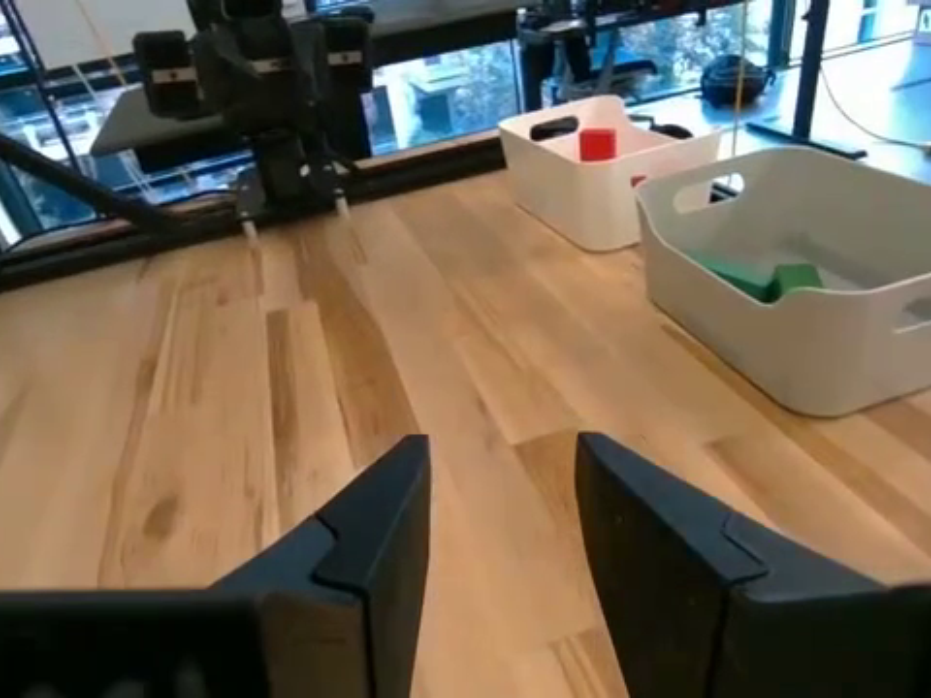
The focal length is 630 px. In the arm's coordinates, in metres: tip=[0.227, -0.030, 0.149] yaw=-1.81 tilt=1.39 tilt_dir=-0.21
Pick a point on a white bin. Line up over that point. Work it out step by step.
White bin: pixel (924, 253)
Spot straight below the gripper: below the picture
Gap right in the picture: about 0.268 m
Gap up in the picture: about 0.280 m
Picture right, in the arm's axes = (cos(yaw), sin(yaw)) = (cos(-1.81), sin(-1.81)) = (-0.237, -0.972)
Picture up, in the arm's axes = (-sin(yaw), cos(yaw)) = (0.972, -0.237)
Move = gap right * picture right + gap up * picture up = 0.268 * (-0.237, -0.972) + 0.280 * (0.972, -0.237) = (0.209, -0.327) m
Goal = tip + move = (0.227, -0.030) + (0.209, -0.327) = (0.436, -0.357) m
Length of the move = sqrt(0.209^2 + (-0.327)^2) = 0.388 m
Lined up already (within 0.02 m)? 0.388 >= 0.02, so no
